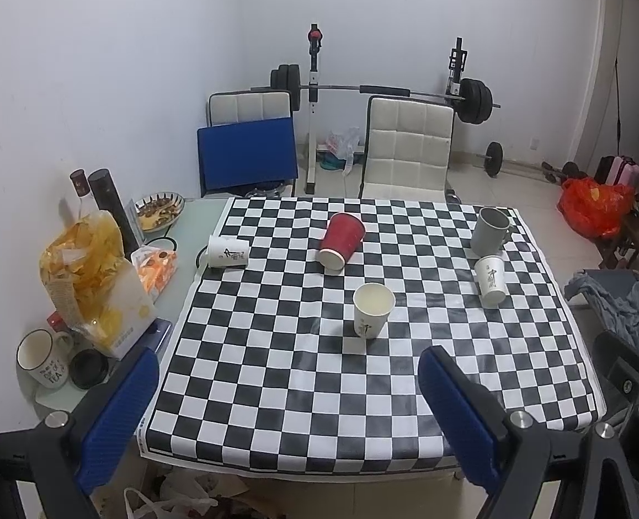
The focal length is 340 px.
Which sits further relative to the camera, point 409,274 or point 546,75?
point 546,75

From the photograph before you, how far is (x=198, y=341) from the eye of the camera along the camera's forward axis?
600 millimetres

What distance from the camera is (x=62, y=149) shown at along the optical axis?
0.550m

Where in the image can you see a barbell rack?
(384, 90)

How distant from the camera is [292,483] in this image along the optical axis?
3.226ft

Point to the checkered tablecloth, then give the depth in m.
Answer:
[285, 374], 0.562 m

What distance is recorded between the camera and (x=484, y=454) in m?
0.076

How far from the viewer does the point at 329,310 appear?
0.666 meters

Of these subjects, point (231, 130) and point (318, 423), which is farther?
point (231, 130)

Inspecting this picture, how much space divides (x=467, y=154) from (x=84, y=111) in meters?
2.798

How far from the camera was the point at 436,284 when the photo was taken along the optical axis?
0.725 meters

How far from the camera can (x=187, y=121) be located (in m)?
1.244

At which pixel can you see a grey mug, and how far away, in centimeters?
[492,229], 73.3 centimeters

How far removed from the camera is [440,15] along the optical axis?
184.5cm

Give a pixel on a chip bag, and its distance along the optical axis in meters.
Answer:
(92, 285), 0.456 meters

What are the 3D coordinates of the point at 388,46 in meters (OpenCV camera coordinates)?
(0.525, -1.496, 2.034)

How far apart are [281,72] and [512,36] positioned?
6.022 ft

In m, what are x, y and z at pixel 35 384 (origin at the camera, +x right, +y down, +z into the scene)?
(-0.569, 0.265, 0.475)

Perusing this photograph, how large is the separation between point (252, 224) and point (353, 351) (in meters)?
0.431

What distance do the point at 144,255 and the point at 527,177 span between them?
122.13 inches

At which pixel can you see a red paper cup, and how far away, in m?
(341, 236), 0.729 m

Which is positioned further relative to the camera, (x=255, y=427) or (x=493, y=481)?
(x=255, y=427)

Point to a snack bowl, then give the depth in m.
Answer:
(159, 211), 0.876 m
